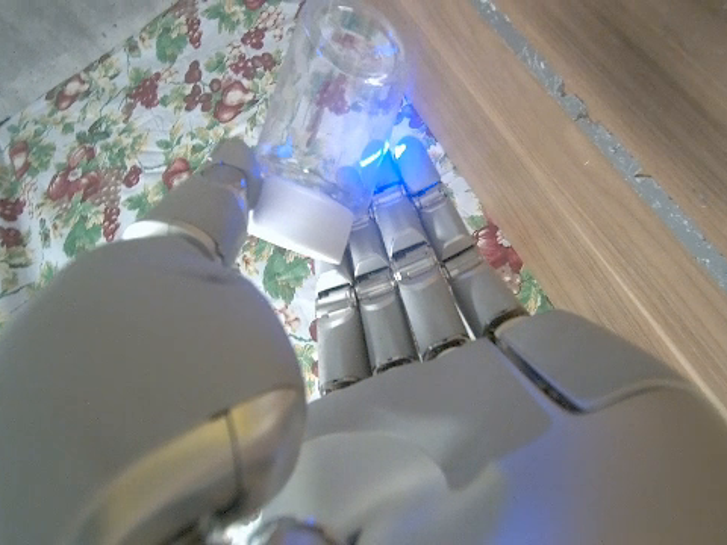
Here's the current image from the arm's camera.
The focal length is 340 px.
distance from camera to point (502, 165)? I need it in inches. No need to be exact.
~16 inches.
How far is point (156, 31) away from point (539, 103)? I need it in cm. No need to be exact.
~87 centimeters.
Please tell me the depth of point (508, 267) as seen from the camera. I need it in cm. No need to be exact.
~49 centimeters.
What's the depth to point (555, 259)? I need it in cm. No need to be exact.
~39 centimeters.
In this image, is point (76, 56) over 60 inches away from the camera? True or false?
False.
